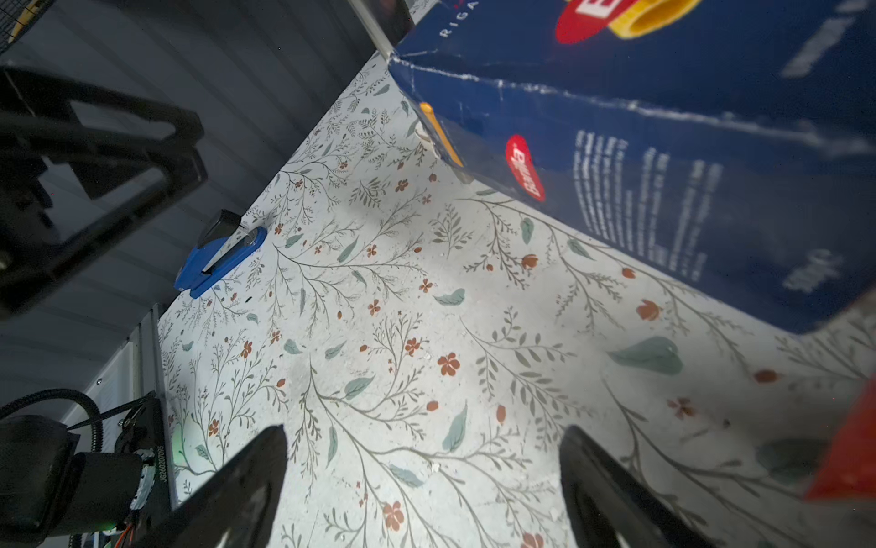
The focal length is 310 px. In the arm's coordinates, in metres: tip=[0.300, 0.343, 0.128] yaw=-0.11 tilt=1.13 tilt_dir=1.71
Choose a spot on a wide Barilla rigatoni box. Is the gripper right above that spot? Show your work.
Wide Barilla rigatoni box: pixel (676, 124)
Where the gripper would land: (511, 464)
Error right in the image ~ 0.086 m
Error up in the image ~ 0.058 m
Image right, in the arm's axes = (cos(yaw), sin(yaw)) = (cos(-0.11), sin(-0.11)) = (0.994, -0.110)
Image up, in the arm's axes = (-sin(yaw), cos(yaw)) = (0.110, 0.994)
Move = error right * image right + error up * image up = 0.086 * (0.994, -0.110) + 0.058 * (0.110, 0.994) = (0.092, 0.048) m
Goal = tip + move = (0.300, 0.343) + (0.092, 0.048) = (0.392, 0.391) m
Length of the move = sqrt(0.092**2 + 0.048**2) = 0.104 m
Lined up (within 0.02 m)? 0.104 >= 0.02, so no
